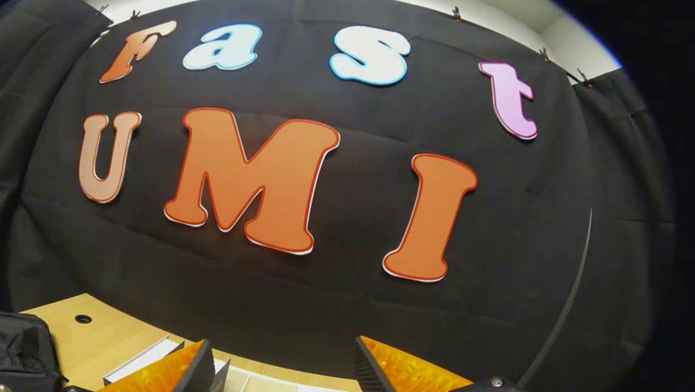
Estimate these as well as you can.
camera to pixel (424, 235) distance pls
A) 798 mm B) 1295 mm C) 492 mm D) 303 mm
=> C
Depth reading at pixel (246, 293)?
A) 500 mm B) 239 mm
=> A
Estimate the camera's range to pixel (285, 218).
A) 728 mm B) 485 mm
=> B
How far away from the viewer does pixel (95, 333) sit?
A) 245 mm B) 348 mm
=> B
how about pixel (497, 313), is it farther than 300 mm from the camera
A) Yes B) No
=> A
